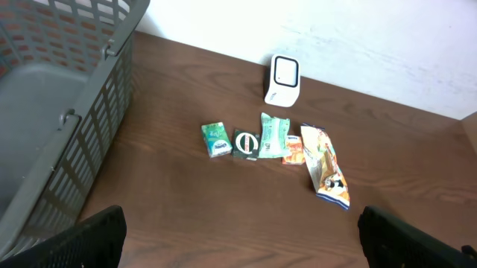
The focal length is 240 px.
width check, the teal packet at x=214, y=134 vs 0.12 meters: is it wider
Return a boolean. false
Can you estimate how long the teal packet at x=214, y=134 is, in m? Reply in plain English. I'd put the teal packet at x=214, y=134 at 0.078 meters.
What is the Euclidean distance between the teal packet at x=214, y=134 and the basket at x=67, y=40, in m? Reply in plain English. Best guess: 0.348 meters.
